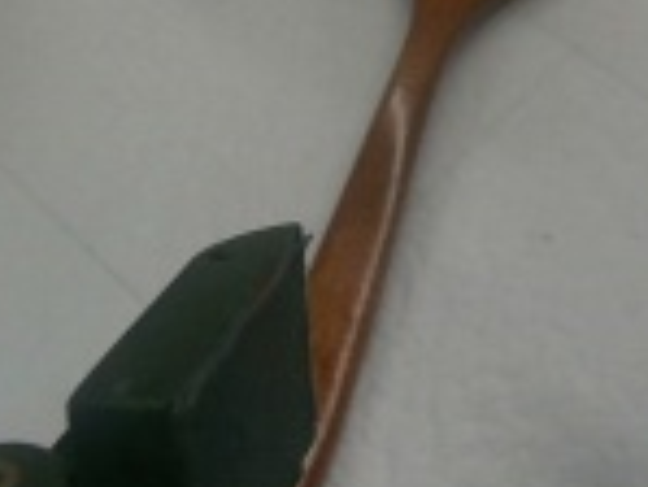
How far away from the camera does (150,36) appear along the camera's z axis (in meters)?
0.20

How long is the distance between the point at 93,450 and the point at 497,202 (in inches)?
4.43

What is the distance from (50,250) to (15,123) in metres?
0.03

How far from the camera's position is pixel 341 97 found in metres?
0.19

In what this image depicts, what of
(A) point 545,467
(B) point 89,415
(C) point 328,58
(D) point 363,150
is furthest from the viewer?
(C) point 328,58

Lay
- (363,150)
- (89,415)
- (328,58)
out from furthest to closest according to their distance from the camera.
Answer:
(328,58)
(363,150)
(89,415)

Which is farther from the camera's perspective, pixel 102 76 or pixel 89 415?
pixel 102 76

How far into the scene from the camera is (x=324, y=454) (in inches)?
6.09

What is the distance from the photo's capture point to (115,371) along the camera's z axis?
0.246 feet

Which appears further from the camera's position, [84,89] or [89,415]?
[84,89]

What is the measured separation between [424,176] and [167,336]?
10.4cm

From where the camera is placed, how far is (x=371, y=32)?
0.20 meters

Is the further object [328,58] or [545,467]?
[328,58]

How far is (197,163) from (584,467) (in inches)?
3.62

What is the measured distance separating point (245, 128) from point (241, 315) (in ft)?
0.36

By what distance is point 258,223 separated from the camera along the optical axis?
179mm

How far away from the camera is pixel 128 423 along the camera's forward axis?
7.0 cm

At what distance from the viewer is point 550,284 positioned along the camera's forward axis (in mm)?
161

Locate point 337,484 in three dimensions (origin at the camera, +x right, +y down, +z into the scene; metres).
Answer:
(0.003, 0.038, 0.153)

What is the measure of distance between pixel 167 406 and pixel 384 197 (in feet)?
0.33

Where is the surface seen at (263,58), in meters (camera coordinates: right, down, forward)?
(-0.011, -0.037, 0.197)

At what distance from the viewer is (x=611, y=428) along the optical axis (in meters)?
0.15

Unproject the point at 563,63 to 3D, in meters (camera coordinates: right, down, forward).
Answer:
(0.047, -0.036, 0.183)
